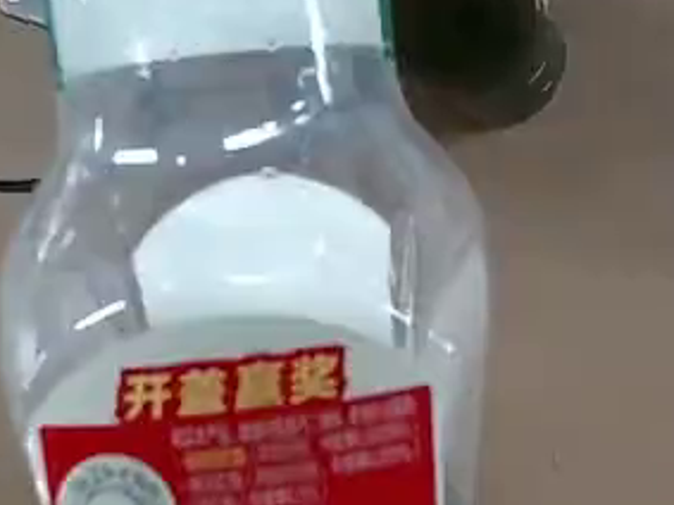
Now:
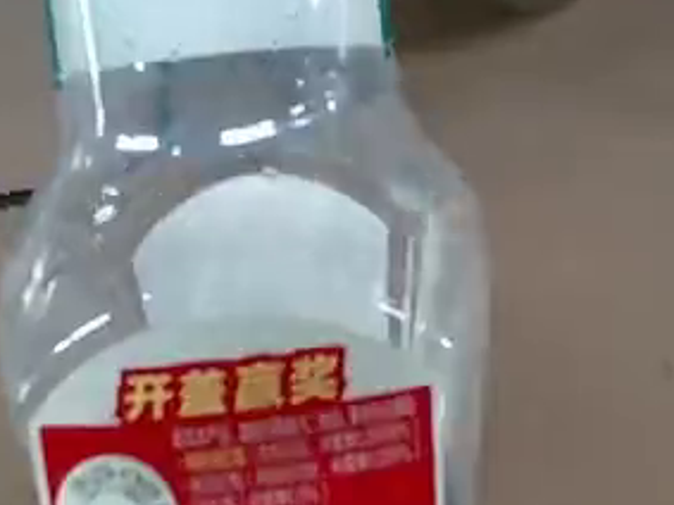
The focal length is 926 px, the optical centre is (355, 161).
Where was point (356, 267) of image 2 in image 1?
moved
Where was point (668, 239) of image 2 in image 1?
[578, 339]
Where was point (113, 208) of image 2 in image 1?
moved
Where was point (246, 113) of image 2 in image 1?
moved
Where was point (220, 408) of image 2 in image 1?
moved
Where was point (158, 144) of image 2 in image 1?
moved
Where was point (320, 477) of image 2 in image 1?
moved
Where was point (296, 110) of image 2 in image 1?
moved
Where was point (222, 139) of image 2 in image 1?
moved
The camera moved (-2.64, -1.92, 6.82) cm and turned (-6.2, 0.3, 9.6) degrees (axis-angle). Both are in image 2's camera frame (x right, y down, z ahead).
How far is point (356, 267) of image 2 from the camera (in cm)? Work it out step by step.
In image 1: it moved, so can't triangulate
Estimated depth ≈ 9.6 cm
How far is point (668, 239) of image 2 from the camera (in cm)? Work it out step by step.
In image 1: (578, 339)
Lens distortion: small
With the camera's turn undone = (578, 339) rotated by (6.2, -0.3, -9.6) degrees = (588, 199)
Disparity in x = 588 - 668 = -80 px
Pixels from centre = 588 - 355 = 233 px
Depth = (focal length * move right - pixels from centre * move ahead) / disparity = (926 * (-2.64) - 233 * 6.82) / (-80) = (-2444.64 - 1589.06) / (-80) = -4033.7 / (-80) = 50.4 cm
